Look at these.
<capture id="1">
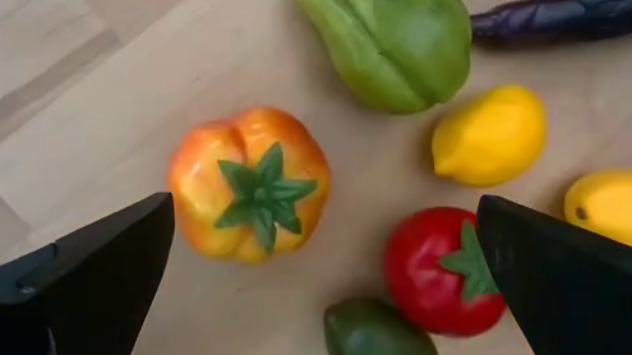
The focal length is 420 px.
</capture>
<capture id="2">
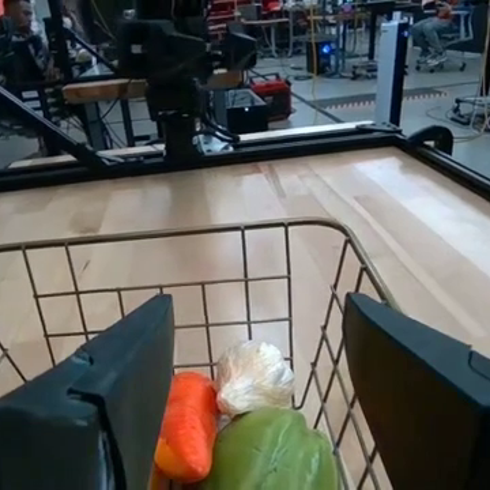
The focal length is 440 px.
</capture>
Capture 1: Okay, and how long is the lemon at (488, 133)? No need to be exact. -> approximately 7 cm
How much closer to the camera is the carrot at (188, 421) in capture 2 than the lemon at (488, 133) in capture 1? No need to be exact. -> 4 cm
